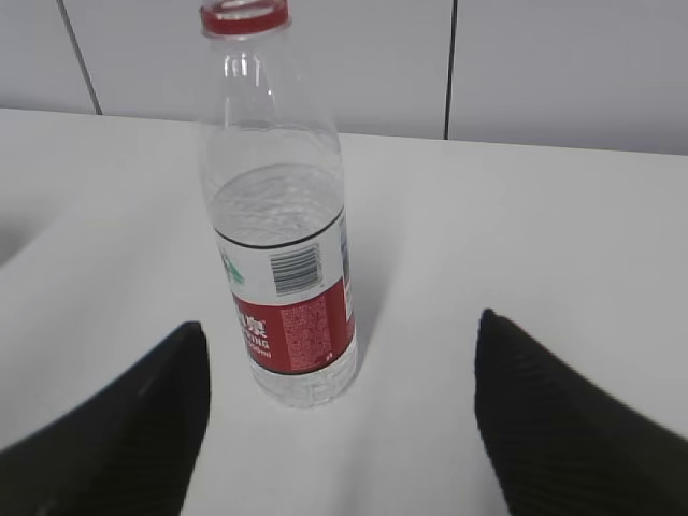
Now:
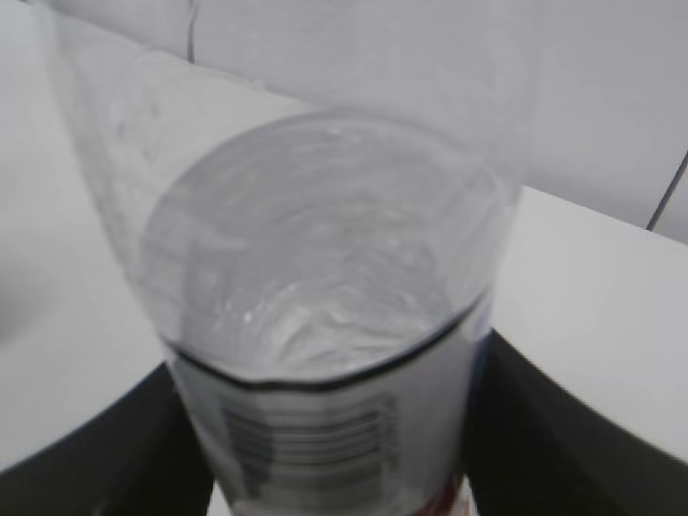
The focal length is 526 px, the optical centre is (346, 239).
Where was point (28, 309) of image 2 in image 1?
[119, 304]
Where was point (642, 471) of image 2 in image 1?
on the gripper
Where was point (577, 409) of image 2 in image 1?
on the gripper
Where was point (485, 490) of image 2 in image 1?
on the gripper
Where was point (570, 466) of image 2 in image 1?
on the gripper
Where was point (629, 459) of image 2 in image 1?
on the gripper
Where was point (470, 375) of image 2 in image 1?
on the gripper
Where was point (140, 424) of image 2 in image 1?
on the gripper
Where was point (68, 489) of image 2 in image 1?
on the gripper
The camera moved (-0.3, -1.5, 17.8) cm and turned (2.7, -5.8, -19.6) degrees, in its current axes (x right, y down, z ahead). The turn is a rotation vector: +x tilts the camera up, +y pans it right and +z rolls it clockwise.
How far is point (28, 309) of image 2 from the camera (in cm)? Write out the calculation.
Same point in image 1: (119, 304)
Lens distortion: small
Corrected for the turn = (119, 304) rotated by (-2.7, 5.8, 19.6) degrees = (166, 257)
Disparity in x = 166 - 28 = 138 px
Pixels from centre = 166 - 346 = -180 px
Depth = (focal length * move right - pixels from centre * move ahead) / disparity = (526 * (-0.3) - (-180) * 17.8) / 138 = (-157.8 - (-3204)) / 138 = 3046.2 / 138 = 22.1 cm
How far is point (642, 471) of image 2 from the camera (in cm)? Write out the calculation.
Same point in image 1: it moves with the camera, so can't triangulate
Depth by eye ≈ 6.5 cm
